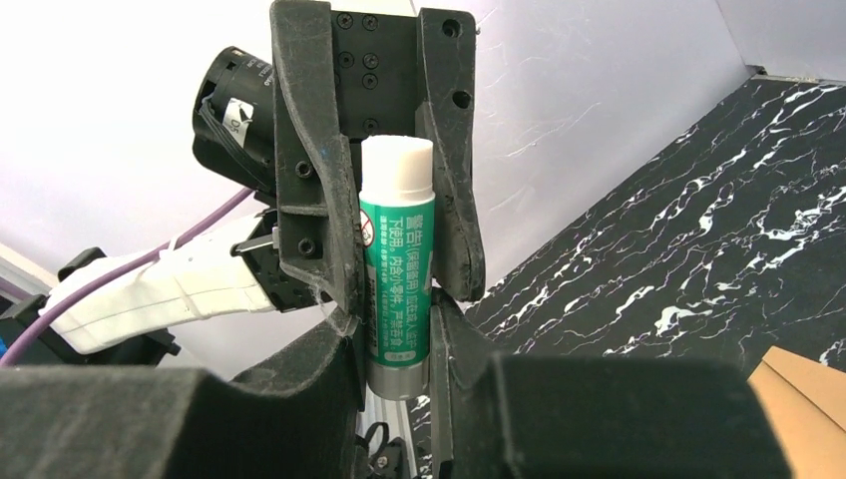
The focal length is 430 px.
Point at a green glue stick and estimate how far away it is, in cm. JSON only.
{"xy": [397, 195], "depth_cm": 10.2}
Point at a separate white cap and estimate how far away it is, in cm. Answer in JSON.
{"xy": [395, 155], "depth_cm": 9.9}
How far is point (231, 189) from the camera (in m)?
0.646
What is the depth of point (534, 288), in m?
0.646
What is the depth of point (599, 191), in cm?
70.3
